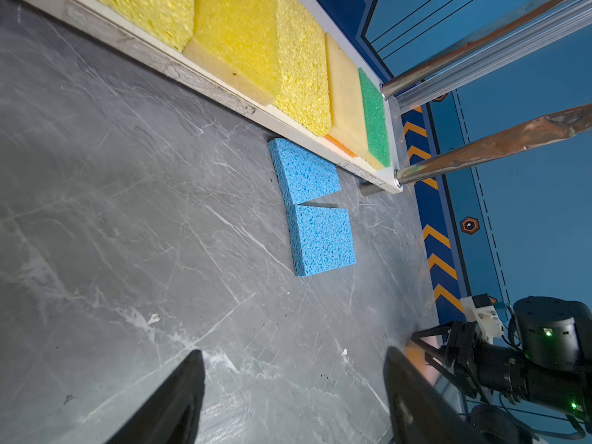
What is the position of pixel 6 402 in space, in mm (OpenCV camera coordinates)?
(-141, 82, 124)

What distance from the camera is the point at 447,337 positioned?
1.387ft

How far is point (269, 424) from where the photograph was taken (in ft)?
0.763

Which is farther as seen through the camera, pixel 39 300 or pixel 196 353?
pixel 39 300

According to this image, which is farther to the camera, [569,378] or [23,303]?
[569,378]

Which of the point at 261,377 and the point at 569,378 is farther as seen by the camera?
the point at 569,378

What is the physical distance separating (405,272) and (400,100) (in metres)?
0.567

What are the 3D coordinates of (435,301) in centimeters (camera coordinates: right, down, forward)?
(37.1, 19.7, 68.4)

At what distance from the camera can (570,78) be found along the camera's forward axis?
1.988ft

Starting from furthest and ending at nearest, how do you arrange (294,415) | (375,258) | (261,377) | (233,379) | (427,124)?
(427,124) → (375,258) → (294,415) → (261,377) → (233,379)

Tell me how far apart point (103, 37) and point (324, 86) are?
186 millimetres

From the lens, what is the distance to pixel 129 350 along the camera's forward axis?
0.165 meters

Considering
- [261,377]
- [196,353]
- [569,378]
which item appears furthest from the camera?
[569,378]

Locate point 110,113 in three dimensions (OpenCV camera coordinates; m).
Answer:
(-0.133, -0.073, 0.181)

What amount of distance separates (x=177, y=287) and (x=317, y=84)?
21.4 centimetres

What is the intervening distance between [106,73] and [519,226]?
84.4cm

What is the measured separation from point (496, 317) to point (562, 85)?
59.1 cm

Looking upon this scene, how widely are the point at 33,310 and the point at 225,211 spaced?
137 mm

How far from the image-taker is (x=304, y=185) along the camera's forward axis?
1.036ft

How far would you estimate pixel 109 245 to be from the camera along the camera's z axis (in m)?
0.167

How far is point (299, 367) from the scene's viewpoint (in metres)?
0.272

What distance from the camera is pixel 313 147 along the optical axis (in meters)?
0.268

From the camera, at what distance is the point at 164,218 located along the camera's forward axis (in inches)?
7.71
